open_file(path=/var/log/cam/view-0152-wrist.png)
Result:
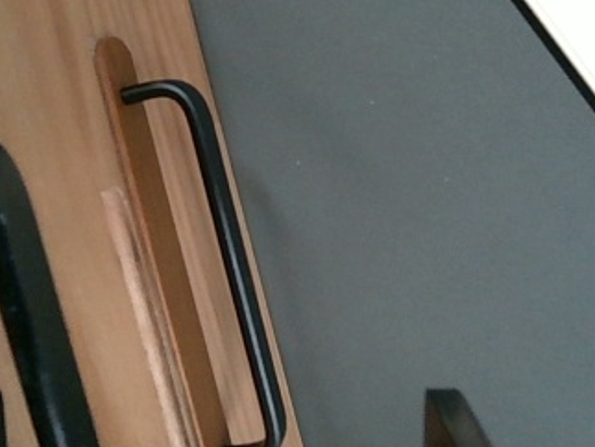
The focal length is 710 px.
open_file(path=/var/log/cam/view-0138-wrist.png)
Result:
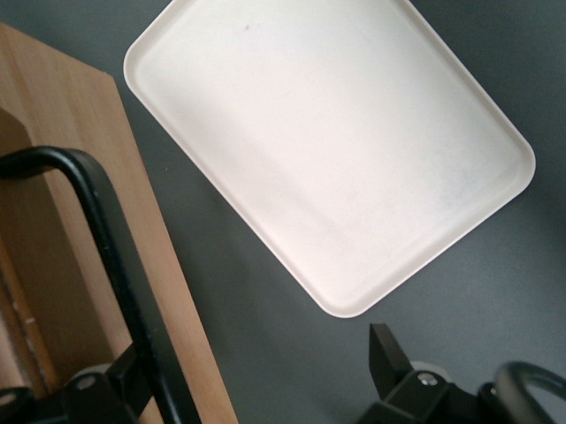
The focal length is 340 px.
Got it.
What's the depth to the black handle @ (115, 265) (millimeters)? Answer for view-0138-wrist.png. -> 110 mm
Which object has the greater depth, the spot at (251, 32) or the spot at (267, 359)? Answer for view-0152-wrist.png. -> the spot at (251, 32)
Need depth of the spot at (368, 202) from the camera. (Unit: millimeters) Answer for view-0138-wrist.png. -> 368 mm
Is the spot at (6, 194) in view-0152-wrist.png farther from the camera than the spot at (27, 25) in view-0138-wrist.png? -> no
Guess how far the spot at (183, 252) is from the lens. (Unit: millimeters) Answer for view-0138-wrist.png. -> 400 mm
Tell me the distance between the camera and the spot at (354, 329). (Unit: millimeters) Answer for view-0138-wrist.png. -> 391 mm
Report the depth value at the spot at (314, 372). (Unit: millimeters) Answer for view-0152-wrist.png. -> 443 mm
